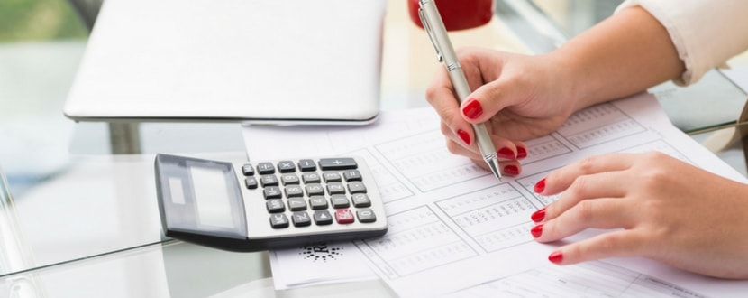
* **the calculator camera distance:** 897 mm
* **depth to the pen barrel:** 957 mm
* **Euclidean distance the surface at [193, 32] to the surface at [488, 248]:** 326 mm
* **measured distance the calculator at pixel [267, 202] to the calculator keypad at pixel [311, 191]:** 29 mm
